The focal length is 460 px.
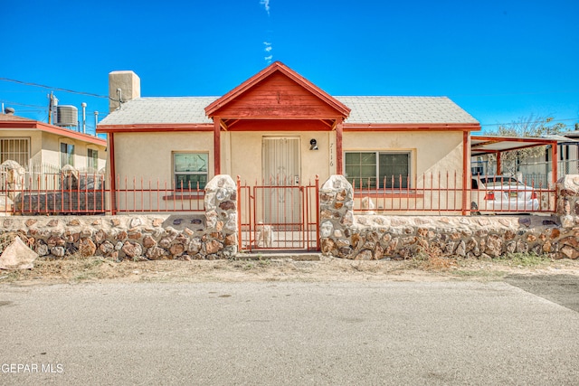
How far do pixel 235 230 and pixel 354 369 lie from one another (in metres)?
5.11

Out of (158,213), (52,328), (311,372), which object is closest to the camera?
(311,372)

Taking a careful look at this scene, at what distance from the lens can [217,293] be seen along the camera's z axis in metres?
6.21

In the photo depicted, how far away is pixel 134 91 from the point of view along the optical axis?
1530 centimetres

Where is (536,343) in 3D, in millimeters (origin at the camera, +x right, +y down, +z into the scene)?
(2258, 1375, 4191)

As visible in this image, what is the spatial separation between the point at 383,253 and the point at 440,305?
3.09 metres

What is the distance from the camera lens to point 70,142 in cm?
1920

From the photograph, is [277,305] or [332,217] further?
[332,217]

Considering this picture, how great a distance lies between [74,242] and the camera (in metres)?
8.56

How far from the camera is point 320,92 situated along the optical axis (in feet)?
32.3

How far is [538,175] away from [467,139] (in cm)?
917

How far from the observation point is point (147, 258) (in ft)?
28.0

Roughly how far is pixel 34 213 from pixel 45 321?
500cm

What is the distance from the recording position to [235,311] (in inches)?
208

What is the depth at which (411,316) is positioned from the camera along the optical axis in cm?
502

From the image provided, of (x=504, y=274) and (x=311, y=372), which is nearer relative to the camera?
(x=311, y=372)

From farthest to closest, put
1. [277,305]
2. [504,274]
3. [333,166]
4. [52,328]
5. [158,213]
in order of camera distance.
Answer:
[333,166], [158,213], [504,274], [277,305], [52,328]

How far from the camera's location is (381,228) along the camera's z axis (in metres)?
8.59

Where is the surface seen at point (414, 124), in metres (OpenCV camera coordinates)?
(3.37, -1.85, 12.32)

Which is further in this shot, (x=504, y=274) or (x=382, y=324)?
(x=504, y=274)

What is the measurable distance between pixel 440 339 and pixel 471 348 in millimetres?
309

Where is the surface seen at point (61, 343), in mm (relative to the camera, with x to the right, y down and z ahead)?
(-2106, 1384, 4219)

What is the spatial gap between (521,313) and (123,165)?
33.6 ft
